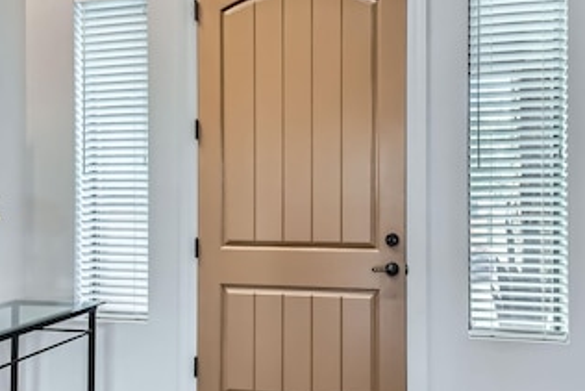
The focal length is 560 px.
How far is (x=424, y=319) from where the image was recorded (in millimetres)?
2502

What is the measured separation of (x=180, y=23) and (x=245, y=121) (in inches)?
23.4

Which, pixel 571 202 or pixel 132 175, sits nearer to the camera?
pixel 571 202

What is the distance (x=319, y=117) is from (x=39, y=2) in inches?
64.2

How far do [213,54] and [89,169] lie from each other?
2.89 ft

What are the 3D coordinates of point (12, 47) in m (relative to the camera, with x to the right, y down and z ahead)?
(-1.43, -0.76, 2.95)

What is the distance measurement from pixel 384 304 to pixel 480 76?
3.67 ft

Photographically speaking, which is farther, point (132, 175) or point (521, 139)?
point (132, 175)

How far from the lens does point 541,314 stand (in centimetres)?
240

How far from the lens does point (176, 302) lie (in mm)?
2824

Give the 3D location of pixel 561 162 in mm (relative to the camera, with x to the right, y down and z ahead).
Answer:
(1174, -145, 2375)

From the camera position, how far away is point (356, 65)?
2.59 m

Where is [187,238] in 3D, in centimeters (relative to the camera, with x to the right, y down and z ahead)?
(-51, 21, 281)

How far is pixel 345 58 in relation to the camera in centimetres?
260

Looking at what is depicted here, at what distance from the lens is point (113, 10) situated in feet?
9.60

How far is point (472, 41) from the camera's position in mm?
2454

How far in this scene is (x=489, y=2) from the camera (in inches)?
95.9

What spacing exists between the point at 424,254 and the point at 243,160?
98cm

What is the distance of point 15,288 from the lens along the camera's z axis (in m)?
2.98

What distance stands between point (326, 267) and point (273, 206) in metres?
0.39
